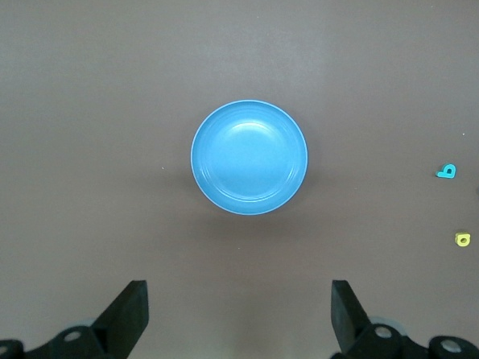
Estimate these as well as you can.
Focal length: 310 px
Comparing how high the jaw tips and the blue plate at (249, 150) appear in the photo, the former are lower.
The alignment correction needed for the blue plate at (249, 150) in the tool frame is 8 mm left and 62 mm up.
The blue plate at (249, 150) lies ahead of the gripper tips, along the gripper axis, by 388 mm.
